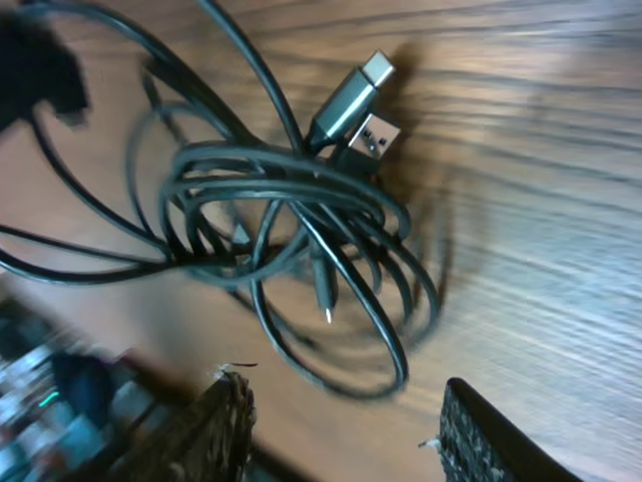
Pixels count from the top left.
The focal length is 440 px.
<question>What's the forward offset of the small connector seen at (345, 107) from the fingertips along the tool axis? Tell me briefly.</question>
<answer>The small connector seen at (345, 107): 2.8 in.</answer>
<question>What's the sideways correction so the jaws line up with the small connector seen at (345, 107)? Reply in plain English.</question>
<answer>0.1 in left to line up with the small connector seen at (345, 107).</answer>
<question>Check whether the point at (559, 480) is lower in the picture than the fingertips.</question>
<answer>Yes.</answer>
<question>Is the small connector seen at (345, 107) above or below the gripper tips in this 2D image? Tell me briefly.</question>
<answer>In the 2D image, the small connector seen at (345, 107) is above the gripper tips.</answer>
